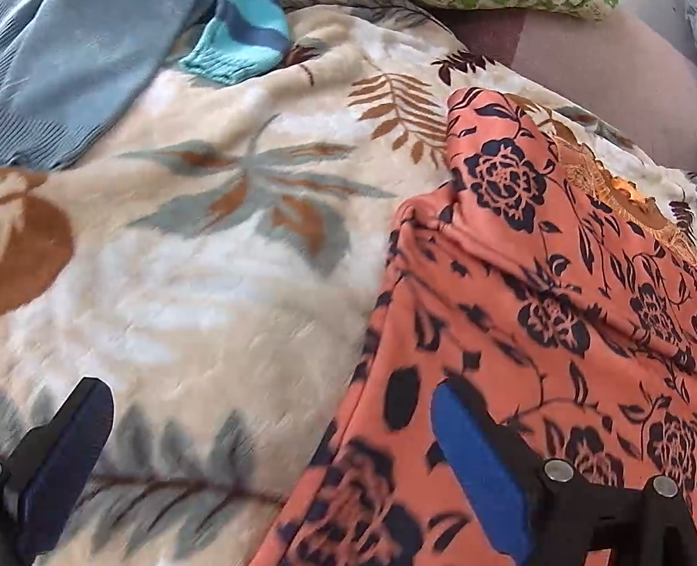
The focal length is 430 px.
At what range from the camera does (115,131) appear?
0.245m

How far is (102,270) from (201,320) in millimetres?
56

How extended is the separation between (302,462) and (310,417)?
0.76 inches

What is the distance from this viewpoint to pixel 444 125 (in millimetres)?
376

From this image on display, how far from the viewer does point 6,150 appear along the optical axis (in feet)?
0.635

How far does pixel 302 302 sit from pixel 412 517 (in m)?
0.105

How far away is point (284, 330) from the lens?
18.1 cm

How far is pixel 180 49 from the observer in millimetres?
325

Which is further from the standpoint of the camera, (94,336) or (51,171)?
(51,171)

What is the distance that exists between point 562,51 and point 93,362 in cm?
67.4

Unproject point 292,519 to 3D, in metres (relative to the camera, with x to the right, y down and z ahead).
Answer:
(-0.016, 0.084, 0.134)

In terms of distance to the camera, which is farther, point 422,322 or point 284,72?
point 284,72

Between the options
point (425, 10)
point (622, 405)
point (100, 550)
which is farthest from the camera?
point (425, 10)

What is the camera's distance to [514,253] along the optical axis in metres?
0.261

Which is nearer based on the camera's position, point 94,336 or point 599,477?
point 94,336

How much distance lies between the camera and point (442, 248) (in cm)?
26.1

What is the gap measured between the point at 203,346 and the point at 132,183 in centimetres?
11.1

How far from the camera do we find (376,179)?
0.289 meters

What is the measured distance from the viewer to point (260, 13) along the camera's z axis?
367 mm

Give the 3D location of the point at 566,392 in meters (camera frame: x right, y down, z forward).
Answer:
(0.126, 0.062, 0.216)

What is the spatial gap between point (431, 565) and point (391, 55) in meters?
0.463

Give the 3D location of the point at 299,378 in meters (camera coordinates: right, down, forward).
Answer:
(-0.020, 0.039, 0.173)

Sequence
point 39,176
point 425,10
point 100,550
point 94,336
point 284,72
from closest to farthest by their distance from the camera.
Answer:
point 100,550 < point 94,336 < point 39,176 < point 284,72 < point 425,10
